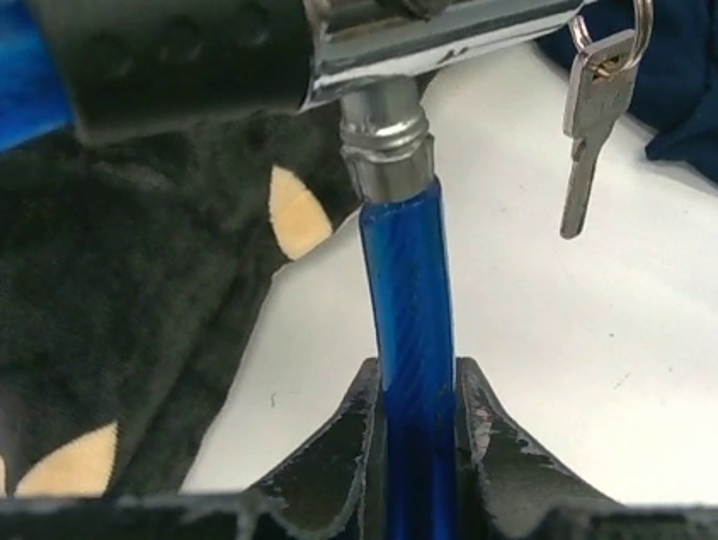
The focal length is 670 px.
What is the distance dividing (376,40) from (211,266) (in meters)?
0.309

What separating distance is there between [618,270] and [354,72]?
0.403 m

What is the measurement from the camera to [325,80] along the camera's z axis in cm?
7.2

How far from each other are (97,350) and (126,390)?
25mm

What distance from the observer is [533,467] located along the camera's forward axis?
0.272 ft

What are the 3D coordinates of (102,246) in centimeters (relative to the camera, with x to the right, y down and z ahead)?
(-11.8, -1.1, 32.4)

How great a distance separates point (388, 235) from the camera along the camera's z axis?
90mm

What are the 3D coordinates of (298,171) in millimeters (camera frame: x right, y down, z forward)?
(-34, -58, 397)

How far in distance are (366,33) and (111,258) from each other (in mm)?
282

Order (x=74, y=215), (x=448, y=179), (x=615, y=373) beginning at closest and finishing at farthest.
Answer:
(x=74, y=215) < (x=615, y=373) < (x=448, y=179)

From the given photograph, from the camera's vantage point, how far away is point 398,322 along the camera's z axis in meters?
0.097

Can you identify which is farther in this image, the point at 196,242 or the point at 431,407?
the point at 196,242

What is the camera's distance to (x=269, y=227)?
0.405 meters

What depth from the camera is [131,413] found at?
13.14 inches

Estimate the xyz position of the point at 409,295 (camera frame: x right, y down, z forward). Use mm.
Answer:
(7, 4, 95)

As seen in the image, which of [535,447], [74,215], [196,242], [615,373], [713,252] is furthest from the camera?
[713,252]

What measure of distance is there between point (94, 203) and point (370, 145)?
10.59 inches

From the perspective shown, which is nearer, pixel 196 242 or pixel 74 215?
pixel 74 215

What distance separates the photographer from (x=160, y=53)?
0.064 m

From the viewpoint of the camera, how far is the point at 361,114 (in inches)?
3.19

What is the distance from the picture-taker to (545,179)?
0.484 m

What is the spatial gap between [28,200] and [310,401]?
185mm

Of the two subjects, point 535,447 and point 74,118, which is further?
point 535,447
